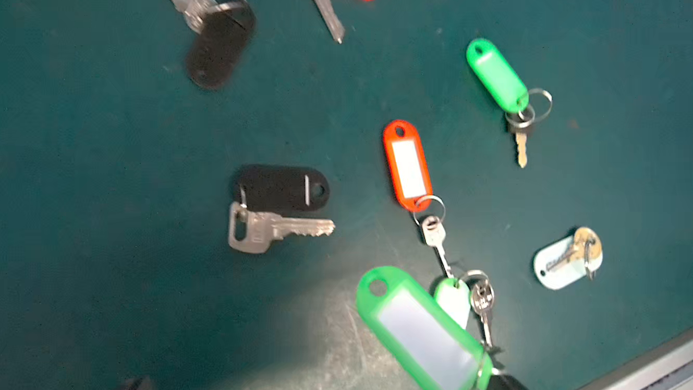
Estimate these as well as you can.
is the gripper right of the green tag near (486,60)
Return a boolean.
false
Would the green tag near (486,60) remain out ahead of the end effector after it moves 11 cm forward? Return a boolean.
true
